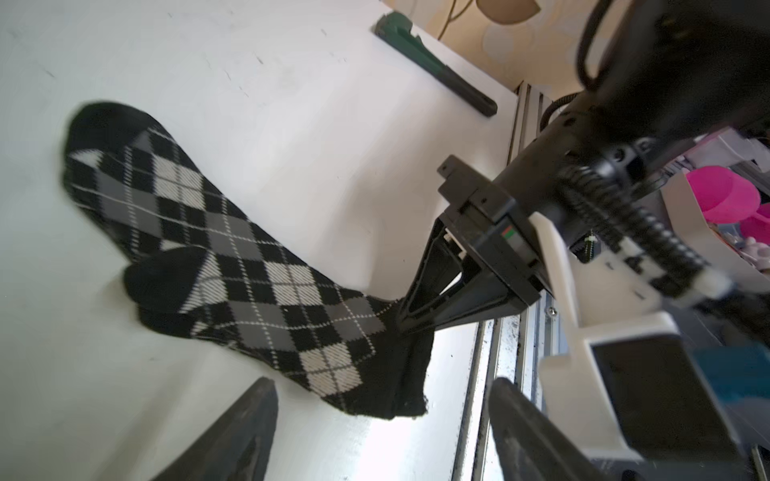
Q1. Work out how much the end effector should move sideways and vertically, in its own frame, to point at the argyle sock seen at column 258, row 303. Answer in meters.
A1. left 0.091 meters, down 0.039 meters

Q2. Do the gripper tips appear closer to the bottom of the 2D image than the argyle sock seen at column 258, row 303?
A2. yes

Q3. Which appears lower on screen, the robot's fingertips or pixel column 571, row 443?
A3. pixel column 571, row 443

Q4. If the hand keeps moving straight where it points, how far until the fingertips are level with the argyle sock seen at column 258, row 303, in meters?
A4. 0.097 meters

